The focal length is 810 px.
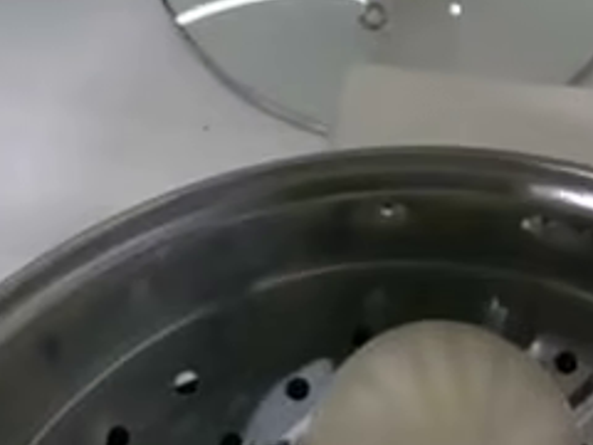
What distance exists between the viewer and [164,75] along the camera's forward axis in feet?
1.49

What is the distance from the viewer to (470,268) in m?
0.24

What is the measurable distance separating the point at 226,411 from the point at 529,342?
0.09 metres

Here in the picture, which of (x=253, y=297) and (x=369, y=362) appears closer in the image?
(x=369, y=362)

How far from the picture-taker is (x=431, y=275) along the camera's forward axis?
24.2 cm

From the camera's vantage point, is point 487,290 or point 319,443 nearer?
point 319,443

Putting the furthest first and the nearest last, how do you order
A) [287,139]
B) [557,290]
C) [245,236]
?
[287,139] → [557,290] → [245,236]

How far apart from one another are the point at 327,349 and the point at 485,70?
240 mm

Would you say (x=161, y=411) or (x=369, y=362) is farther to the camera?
(x=161, y=411)

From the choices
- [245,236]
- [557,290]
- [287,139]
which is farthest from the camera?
[287,139]

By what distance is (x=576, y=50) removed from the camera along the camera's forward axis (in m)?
0.43

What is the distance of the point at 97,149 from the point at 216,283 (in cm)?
23.1

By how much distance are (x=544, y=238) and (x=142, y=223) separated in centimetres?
10.3

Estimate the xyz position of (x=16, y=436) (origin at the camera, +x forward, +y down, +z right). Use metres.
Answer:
(0.237, 0.060, -0.078)

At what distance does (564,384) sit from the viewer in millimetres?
234

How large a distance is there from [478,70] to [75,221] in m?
0.22

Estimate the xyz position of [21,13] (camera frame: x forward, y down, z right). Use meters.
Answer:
(0.475, -0.114, -0.149)

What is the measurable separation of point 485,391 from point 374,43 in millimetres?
282

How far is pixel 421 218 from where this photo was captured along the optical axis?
0.21 meters

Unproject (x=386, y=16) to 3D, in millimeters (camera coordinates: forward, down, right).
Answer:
(448, -113, 51)

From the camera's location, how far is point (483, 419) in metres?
0.19

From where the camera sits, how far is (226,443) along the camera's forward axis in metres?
0.24

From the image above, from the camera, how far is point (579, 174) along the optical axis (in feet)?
0.59
